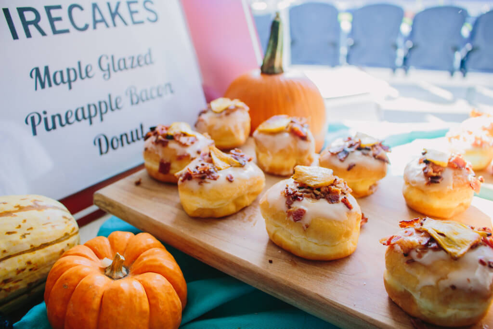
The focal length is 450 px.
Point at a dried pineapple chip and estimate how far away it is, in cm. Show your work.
Pixel: (452, 235)
Endpoints: (422, 226), (475, 243)
Apparent size = sqrt((475 - 422)^2 + (243 - 226)^2) = 56 px
Actual size ≈ 3.7 cm
Depth = focal length * actual size / apparent size = 450 * 3.7 / 56 = 29.7 cm
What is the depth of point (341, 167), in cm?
41.4
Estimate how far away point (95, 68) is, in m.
0.450
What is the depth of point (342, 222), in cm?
33.7
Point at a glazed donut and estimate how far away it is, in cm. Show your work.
Pixel: (312, 215)
Endpoints: (268, 189), (357, 242)
Apparent size = sqrt((357 - 268)^2 + (242 - 189)^2) = 104 px
Actual size ≈ 7.9 cm
Depth = focal length * actual size / apparent size = 450 * 7.9 / 104 = 34.2 cm
